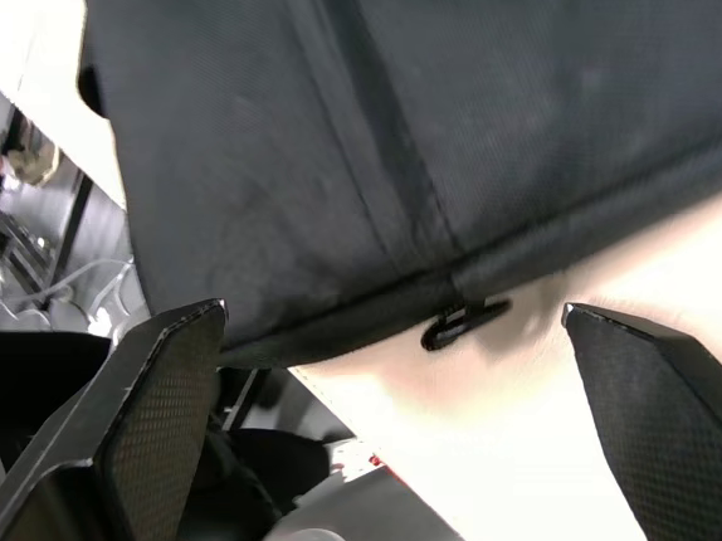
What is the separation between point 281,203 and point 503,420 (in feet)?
0.271

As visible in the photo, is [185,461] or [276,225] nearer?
[185,461]

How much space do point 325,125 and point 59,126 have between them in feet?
0.941

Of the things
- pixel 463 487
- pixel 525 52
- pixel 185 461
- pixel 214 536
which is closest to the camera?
pixel 185 461

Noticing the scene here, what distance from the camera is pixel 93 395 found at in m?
0.064

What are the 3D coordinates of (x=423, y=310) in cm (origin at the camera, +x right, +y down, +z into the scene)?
(1.7, 1.1, 13.5)

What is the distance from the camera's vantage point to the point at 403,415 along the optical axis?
0.485ft

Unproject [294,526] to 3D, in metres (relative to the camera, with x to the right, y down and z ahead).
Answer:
(-0.041, 0.159, 0.305)

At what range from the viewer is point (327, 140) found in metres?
0.123

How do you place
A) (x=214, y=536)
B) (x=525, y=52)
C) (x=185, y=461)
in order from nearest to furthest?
(x=185, y=461) → (x=525, y=52) → (x=214, y=536)

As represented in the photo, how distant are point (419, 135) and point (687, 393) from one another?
0.073m

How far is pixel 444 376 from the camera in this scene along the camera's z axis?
0.460 ft

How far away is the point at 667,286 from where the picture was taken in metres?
0.109

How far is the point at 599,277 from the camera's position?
115 millimetres

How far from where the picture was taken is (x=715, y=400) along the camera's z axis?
0.064 meters

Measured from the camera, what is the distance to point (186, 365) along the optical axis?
8.0cm

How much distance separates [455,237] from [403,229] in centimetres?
1.3

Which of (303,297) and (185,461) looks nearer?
(185,461)

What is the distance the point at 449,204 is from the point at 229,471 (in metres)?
0.300

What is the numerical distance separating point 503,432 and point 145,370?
3.85 inches

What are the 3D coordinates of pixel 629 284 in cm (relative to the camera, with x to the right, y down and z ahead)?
(6.1, 0.3, 11.2)

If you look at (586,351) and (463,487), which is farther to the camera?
(463,487)

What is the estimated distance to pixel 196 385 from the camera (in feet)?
0.277
